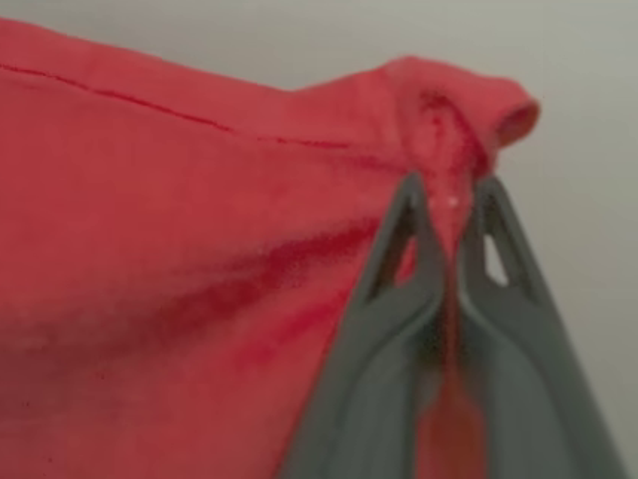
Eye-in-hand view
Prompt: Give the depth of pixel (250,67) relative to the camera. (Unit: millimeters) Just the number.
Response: 284

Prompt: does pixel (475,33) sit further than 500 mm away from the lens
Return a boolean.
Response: False

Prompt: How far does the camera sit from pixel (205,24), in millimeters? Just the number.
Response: 283

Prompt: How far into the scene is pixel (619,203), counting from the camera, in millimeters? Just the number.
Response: 240

